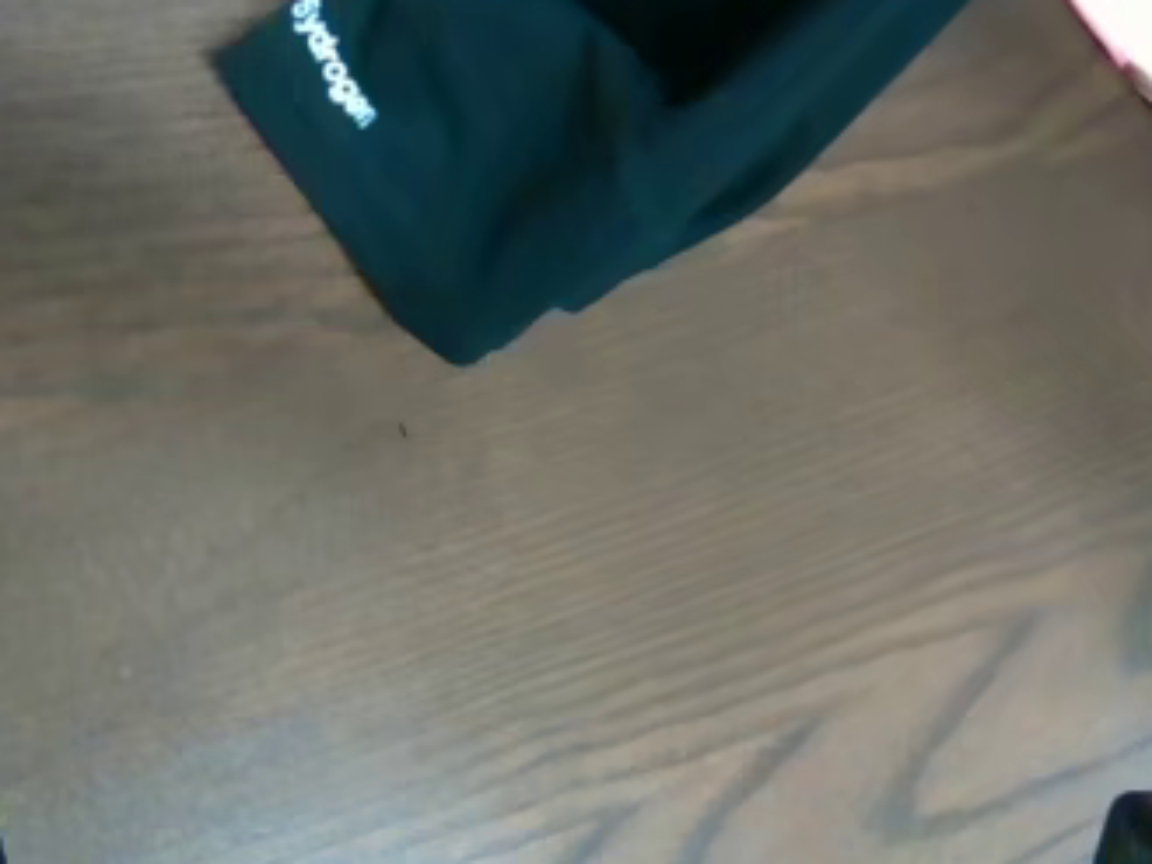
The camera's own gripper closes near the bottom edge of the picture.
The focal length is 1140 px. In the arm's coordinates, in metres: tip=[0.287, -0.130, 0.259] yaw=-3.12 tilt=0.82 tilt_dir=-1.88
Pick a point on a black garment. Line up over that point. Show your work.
Black garment: at (625, 12)
Where the gripper would land: (217, 823)
Offset right in the image ~ 0.120 m
Offset up in the image ~ 0.294 m
Image right, in the arm's axes = (cos(yaw), sin(yaw)) = (cos(-3.12), sin(-3.12)) = (-1.000, -0.022)
Image up, in the arm's axes = (-sin(yaw), cos(yaw)) = (0.022, -1.000)
Move = offset right * image right + offset up * image up = 0.120 * (-1.000, -0.022) + 0.294 * (0.022, -1.000) = (-0.114, -0.297) m
Target = tip + move = (0.287, -0.130) + (-0.114, -0.297) = (0.173, -0.427) m
Length of the move = sqrt((-0.114)**2 + (-0.297)**2) = 0.318 m
Lined up already (within 0.02 m)? 0.318 >= 0.02, so no
